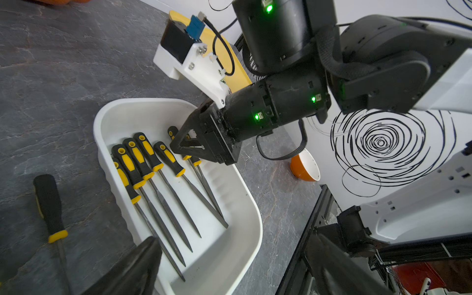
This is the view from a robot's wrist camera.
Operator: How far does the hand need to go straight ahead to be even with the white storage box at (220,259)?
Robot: 8.4 centimetres
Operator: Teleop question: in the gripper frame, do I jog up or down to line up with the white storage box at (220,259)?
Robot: down
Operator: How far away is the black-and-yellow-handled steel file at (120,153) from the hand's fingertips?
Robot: 19.9 centimetres
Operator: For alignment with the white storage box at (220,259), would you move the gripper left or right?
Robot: left
